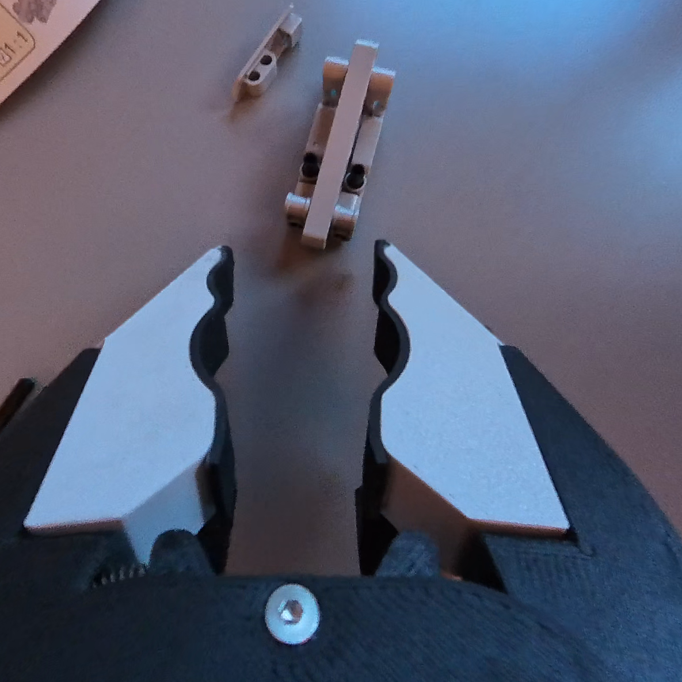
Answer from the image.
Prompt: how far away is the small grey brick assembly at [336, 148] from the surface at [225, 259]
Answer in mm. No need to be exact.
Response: roughly 53 mm

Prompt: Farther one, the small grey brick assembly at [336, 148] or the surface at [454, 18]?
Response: the surface at [454, 18]

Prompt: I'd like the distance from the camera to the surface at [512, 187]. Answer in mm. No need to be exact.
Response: roughly 166 mm

